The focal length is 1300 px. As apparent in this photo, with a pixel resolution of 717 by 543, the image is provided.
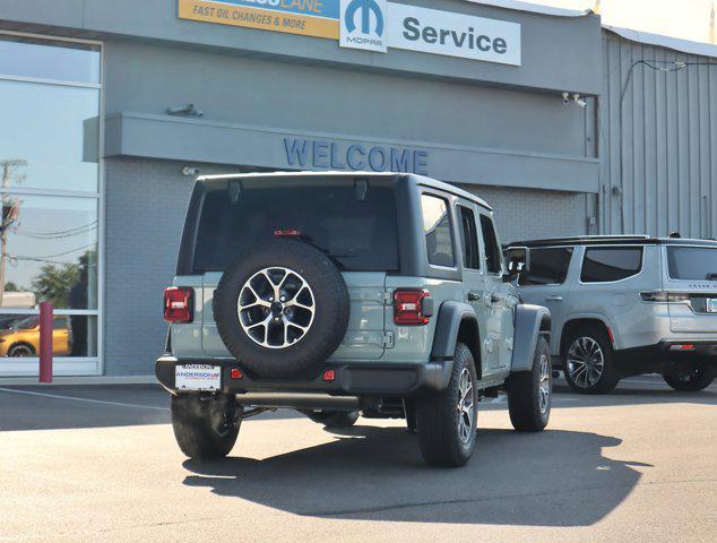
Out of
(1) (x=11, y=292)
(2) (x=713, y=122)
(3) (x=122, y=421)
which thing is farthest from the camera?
(2) (x=713, y=122)

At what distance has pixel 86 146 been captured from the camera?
2050cm

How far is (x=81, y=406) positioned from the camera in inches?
564

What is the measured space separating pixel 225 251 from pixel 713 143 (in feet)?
75.2

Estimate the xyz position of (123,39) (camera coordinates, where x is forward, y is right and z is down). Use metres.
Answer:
(20.58, -3.71, -3.68)

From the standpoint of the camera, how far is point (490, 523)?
6887 millimetres

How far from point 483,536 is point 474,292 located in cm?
360

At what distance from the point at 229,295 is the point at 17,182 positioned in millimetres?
12283

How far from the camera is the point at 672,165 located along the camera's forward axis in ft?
95.2

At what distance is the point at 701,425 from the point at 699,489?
425cm

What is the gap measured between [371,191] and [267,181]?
765mm

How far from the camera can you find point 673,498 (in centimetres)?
778

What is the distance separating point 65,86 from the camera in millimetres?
20328

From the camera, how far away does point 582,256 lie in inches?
676

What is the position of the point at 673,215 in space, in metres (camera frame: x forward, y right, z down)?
(29.02, 7.03, -1.25)

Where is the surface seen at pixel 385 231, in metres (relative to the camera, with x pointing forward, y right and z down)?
(8.73, 0.18, -0.27)

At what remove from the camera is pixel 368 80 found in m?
23.7

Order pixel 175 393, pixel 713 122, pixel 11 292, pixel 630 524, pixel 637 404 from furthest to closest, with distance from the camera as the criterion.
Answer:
pixel 713 122 → pixel 11 292 → pixel 637 404 → pixel 175 393 → pixel 630 524

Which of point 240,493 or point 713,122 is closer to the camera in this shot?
point 240,493

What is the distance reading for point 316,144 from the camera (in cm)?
2239

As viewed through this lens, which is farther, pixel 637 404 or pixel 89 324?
pixel 89 324

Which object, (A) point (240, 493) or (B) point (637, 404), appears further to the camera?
(B) point (637, 404)

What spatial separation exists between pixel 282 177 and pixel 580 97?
1879cm
